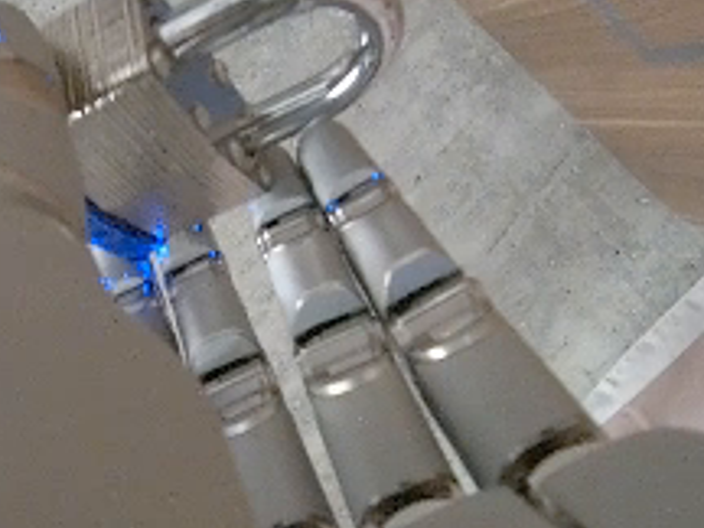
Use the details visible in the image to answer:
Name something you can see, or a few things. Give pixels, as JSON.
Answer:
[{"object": "metal lock", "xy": [141, 57]}]

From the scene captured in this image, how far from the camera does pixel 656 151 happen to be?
33.40 inches

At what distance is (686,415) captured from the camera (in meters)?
0.814

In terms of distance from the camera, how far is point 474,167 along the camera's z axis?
0.921m

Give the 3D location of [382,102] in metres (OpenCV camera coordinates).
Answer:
(0.025, -0.165, 0.886)

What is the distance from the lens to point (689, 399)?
2.705ft

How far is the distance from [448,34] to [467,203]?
176mm

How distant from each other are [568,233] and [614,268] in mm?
73

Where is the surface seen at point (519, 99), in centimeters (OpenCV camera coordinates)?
(17.7, -16.6, 92.0)

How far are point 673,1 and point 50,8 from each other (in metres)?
0.592

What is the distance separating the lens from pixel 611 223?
0.967 m

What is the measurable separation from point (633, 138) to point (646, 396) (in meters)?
0.249

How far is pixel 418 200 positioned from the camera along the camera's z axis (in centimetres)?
91.3

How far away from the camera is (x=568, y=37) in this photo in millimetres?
767

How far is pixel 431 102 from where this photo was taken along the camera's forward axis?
35.37 inches
